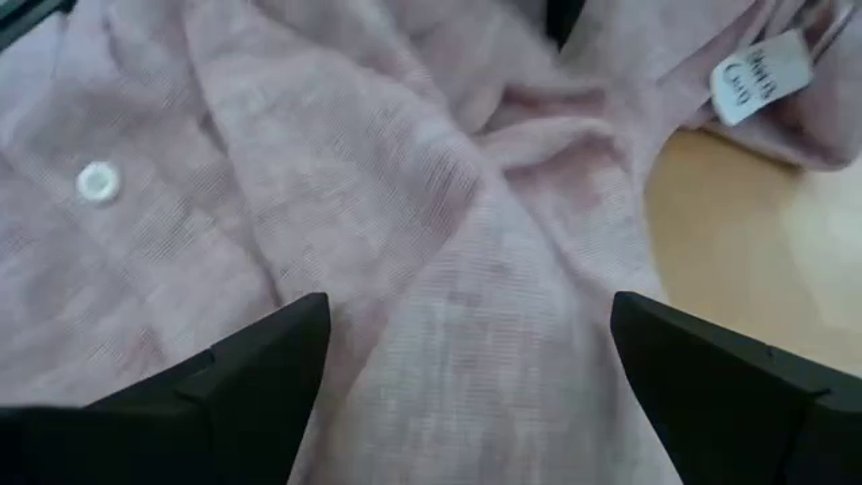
Tell me the along-axis distance from the gripper's tips to the white tag. Measure in centimeters.
Answer: 16.7 cm
How far across, left or right, is the white tag from the jaws? Measure in centimeters.
Answer: right by 18.0 cm
Which direction along the image's vertical axis must the gripper shift to point at the white tag?
Answer: up
